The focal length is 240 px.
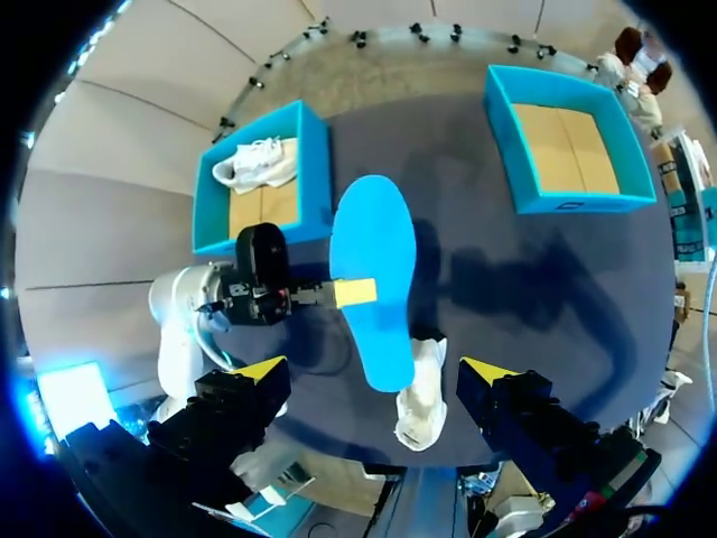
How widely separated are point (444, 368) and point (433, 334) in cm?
8.4

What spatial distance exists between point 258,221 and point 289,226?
255mm

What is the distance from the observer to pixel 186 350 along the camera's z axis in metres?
0.227

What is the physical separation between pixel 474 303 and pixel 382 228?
1.045ft

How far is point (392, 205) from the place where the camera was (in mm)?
228

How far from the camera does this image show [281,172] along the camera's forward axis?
20.14 inches

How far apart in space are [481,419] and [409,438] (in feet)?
1.135

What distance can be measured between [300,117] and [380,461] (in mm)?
884

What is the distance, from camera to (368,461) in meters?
0.532

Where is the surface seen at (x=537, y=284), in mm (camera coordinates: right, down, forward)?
(347, 17, 416)

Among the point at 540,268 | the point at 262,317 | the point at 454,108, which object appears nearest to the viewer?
the point at 262,317

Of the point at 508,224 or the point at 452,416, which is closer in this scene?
the point at 508,224

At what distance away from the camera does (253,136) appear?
1.529ft

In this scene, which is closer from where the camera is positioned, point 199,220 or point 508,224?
point 508,224

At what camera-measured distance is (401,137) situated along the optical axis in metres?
0.481

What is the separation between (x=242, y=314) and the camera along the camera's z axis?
230 millimetres

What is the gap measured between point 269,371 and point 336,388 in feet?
1.730

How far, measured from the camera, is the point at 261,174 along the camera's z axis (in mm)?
505

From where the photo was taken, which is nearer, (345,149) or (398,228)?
(398,228)

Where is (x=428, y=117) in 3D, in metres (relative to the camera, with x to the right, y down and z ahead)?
(0.130, -0.380, 0.462)

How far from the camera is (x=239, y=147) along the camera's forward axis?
464mm

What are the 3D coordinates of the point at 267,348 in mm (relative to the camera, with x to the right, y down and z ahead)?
(-305, 205, 601)

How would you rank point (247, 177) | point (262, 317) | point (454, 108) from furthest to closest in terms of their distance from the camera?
point (247, 177) → point (454, 108) → point (262, 317)
